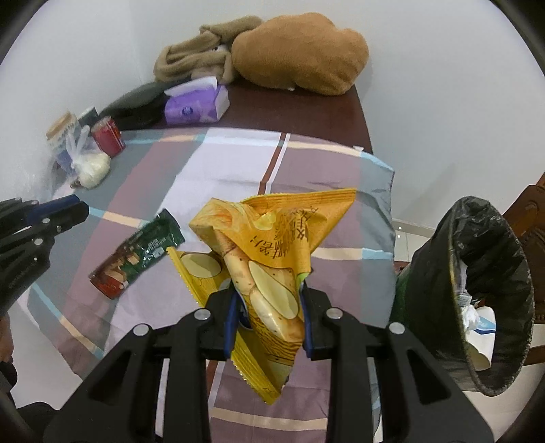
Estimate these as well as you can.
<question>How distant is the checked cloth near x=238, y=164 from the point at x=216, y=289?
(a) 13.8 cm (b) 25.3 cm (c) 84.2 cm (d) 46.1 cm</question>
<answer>b</answer>
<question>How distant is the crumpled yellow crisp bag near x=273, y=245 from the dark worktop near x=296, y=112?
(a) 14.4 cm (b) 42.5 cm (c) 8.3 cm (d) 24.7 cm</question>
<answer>b</answer>
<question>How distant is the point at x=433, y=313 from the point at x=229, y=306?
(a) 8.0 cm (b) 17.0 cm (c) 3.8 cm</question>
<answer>b</answer>
